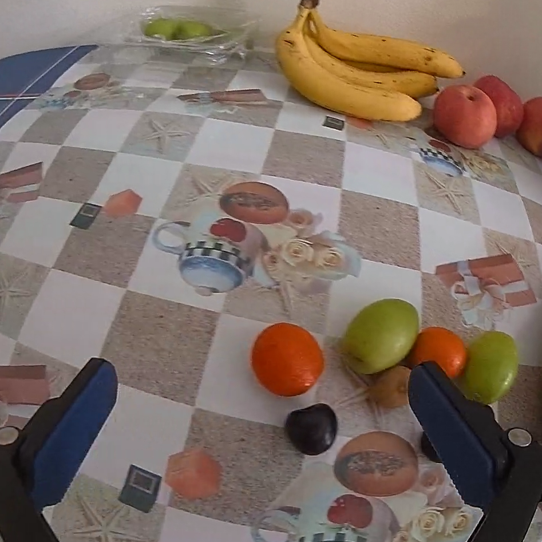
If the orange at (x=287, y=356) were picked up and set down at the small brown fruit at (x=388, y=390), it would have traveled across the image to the right.
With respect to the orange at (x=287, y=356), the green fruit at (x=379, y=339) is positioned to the right in the frame.
